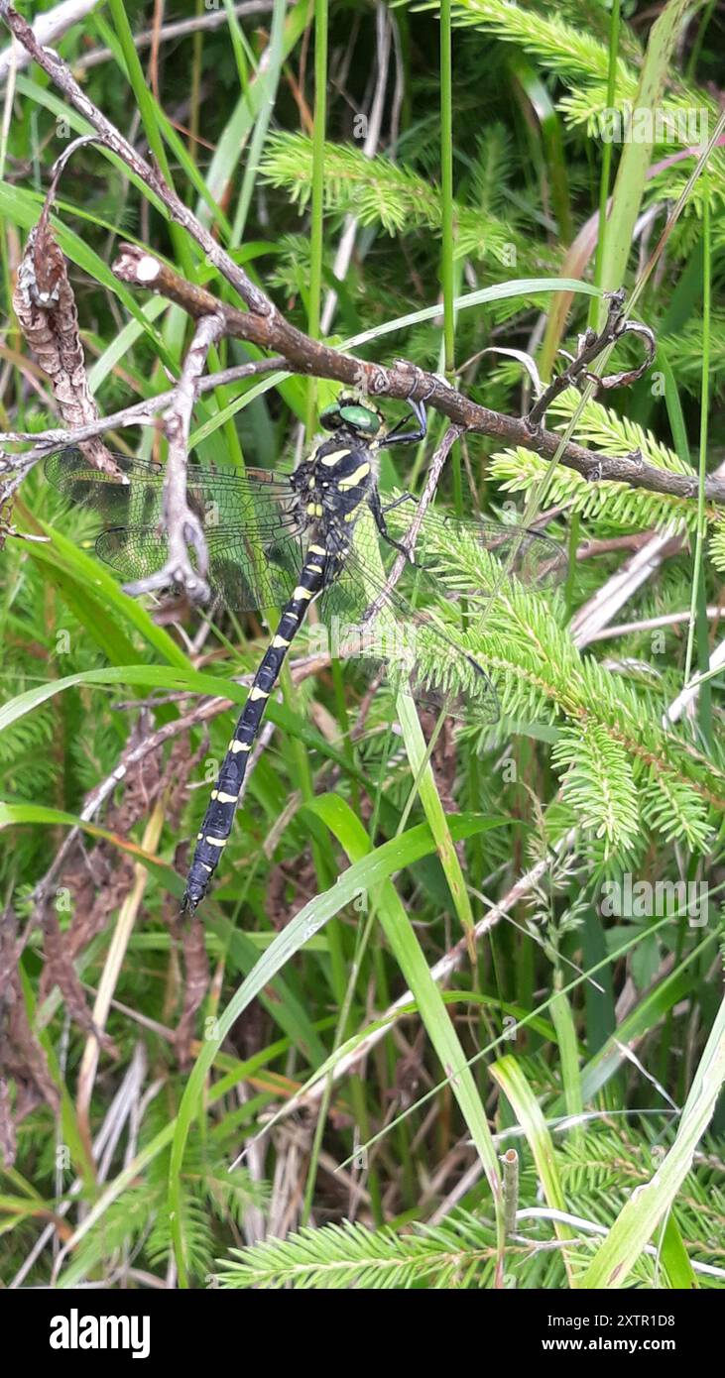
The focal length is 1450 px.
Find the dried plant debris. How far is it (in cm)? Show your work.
Location: (57, 329)
Edge pixels: (54, 180), (98, 467)
Apparent size = √((98 - 54)² + (467 - 180)²) = 290 px
Real size ≈ 3.8 cm
Depth = focal length × real size / apparent size = 1450 × 3.8 / 290 = 19.0 cm
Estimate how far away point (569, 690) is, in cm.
23.7
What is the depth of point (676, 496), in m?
0.248
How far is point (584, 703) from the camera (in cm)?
23.7
